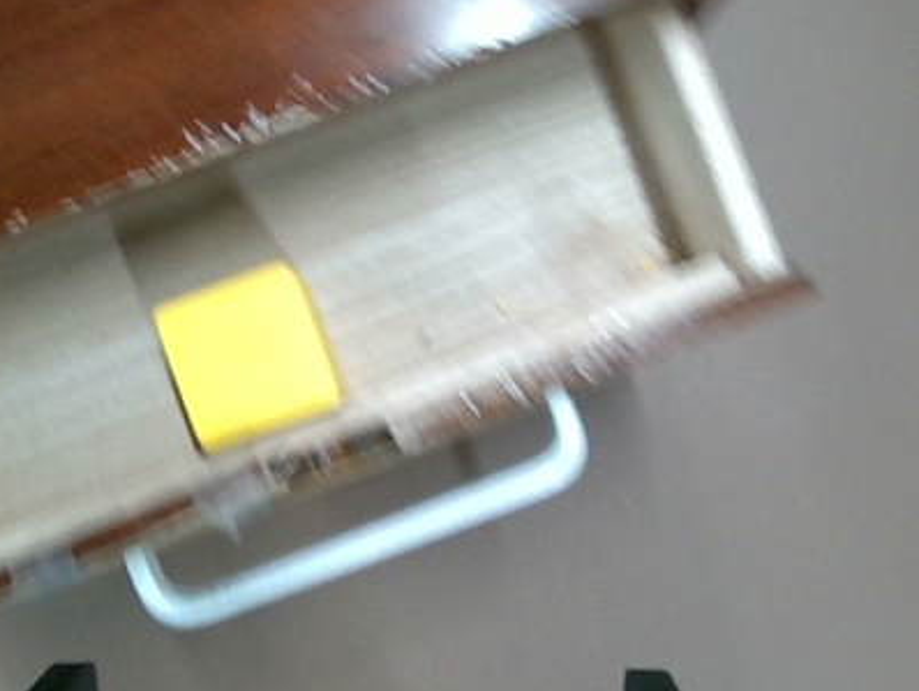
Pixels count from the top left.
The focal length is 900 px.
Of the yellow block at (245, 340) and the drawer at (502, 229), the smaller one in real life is the yellow block.
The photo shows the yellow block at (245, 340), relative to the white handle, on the left.
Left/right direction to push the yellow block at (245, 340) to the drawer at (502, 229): right.
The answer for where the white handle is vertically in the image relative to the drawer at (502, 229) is down.
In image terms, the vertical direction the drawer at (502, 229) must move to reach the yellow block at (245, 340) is down.
